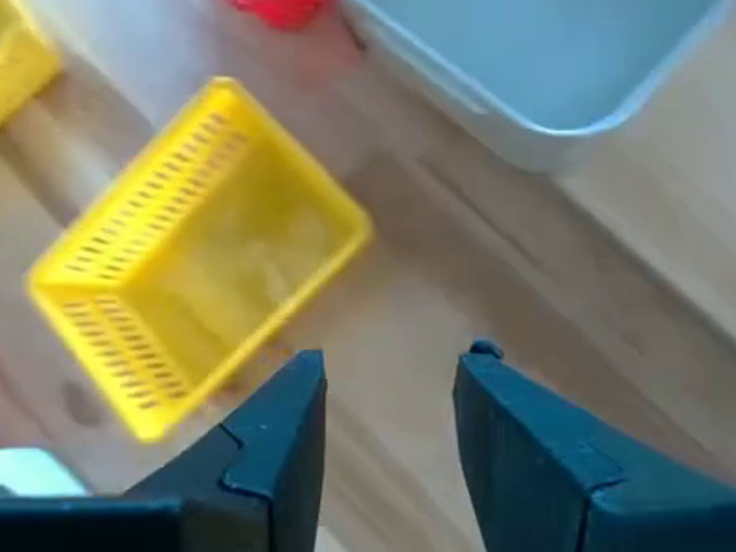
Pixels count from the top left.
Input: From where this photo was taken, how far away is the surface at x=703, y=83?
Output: 10.6 inches
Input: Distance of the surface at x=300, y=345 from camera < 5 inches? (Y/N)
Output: N
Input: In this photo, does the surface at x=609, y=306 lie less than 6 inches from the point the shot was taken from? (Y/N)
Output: N
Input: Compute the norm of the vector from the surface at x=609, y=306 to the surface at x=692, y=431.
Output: 2.7 inches
